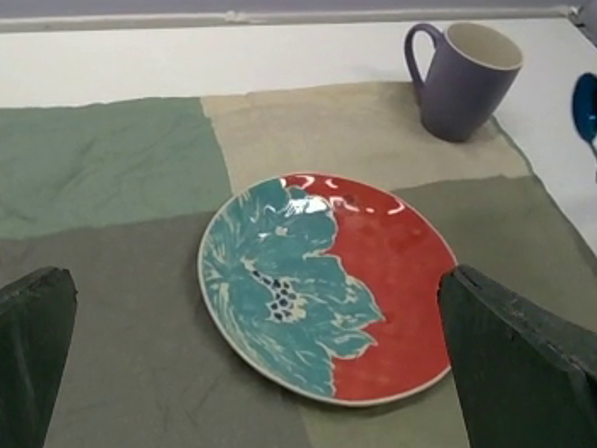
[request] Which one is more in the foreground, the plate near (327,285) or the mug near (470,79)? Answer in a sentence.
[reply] It's the plate.
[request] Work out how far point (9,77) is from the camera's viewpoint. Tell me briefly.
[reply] 609 mm from the camera.
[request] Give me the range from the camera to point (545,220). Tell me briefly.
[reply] About 634 mm from the camera.
